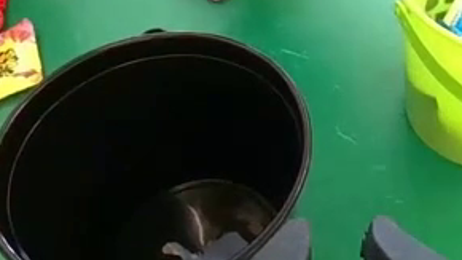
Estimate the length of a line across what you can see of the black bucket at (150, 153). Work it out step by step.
Real size ≈ 14.0 cm
Edge pixels: (0, 250), (297, 91)
Size in the image = √((297 − 0)² + (250 − 91)²) = 337 px
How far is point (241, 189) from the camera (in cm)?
34.2
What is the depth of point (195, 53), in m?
0.276
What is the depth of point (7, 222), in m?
0.218
